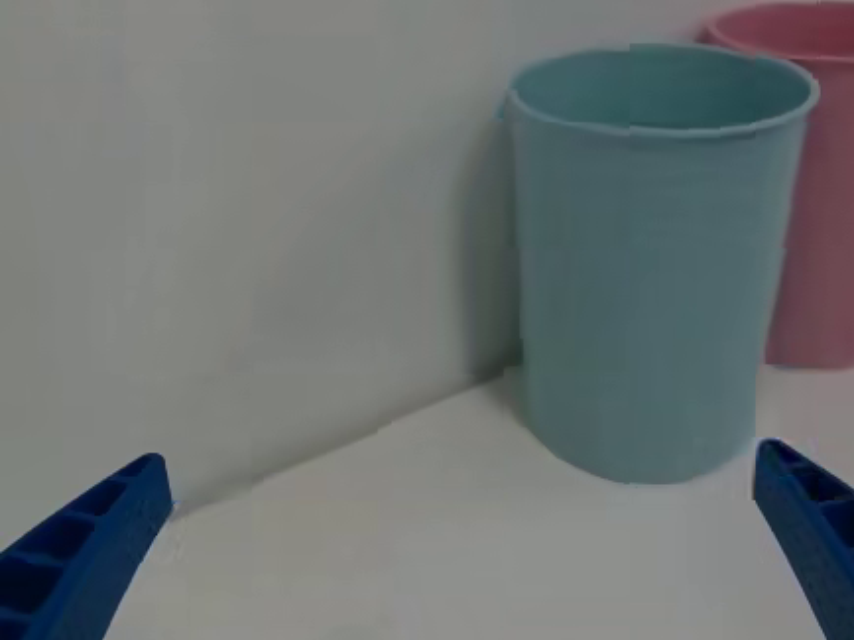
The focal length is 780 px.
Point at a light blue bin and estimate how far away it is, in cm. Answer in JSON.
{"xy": [654, 219], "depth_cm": 37.6}
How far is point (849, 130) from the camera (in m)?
0.47
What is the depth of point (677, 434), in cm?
43.8
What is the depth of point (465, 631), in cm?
38.0
